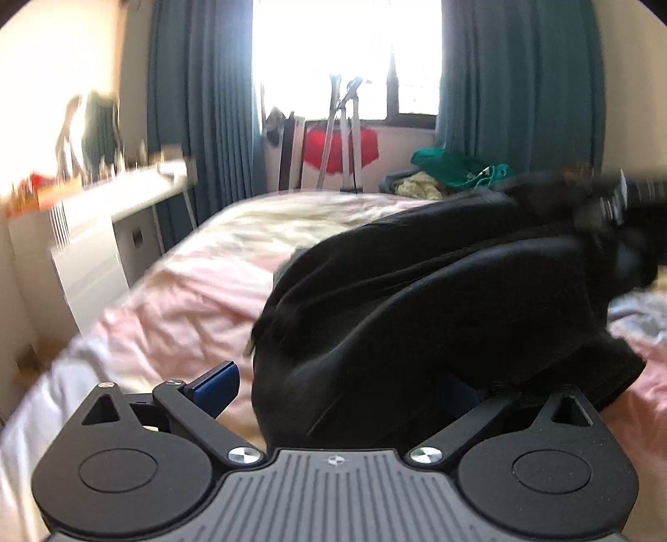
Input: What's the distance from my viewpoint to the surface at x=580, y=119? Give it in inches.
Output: 50 in
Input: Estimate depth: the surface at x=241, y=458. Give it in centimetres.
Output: 6 cm
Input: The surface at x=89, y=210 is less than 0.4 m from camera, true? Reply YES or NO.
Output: NO
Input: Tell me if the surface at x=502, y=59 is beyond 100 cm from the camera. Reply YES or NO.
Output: YES
